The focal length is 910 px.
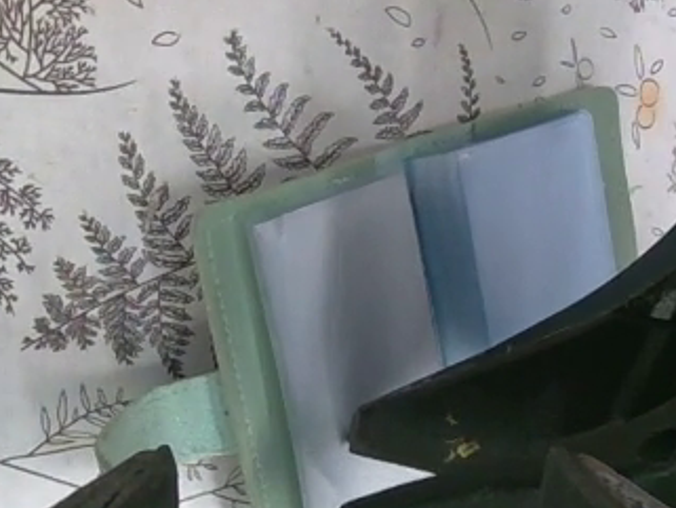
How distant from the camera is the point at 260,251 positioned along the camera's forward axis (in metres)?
0.22

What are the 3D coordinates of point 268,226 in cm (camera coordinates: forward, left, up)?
(22.0, 1.6, 0.6)

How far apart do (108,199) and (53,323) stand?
3.2 cm

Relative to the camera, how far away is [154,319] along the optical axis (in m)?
0.23

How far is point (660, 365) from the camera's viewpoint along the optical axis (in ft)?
0.68

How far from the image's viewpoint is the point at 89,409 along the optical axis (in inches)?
8.58

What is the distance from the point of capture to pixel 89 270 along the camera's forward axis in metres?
0.22

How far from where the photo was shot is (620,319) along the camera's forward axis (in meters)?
0.21

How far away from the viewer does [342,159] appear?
0.25 m

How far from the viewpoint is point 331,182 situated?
0.24 m

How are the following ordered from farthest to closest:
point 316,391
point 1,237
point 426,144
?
point 426,144
point 316,391
point 1,237

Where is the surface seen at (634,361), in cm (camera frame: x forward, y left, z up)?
(21.1, -7.1, -2.6)

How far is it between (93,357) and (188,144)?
5.6 centimetres

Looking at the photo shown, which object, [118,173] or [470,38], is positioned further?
[470,38]

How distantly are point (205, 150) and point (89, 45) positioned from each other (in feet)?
0.12

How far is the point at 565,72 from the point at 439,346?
97 mm

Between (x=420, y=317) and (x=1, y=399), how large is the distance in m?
0.11

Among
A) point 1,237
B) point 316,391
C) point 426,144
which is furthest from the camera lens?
point 426,144

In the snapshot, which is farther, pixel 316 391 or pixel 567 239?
pixel 567 239

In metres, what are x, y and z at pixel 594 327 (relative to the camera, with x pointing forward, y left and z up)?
(0.209, -0.060, -0.017)

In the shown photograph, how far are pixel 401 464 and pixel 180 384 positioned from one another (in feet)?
0.21

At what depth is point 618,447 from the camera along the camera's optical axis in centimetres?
16.7
